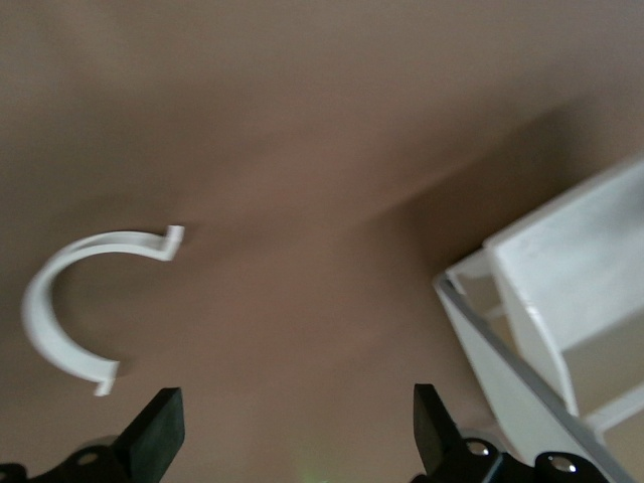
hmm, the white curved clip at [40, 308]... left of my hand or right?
Left
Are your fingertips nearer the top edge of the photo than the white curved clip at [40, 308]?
No
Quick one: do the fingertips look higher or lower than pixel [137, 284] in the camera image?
Lower
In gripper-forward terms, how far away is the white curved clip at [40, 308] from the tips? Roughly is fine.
Approx. 19 centimetres
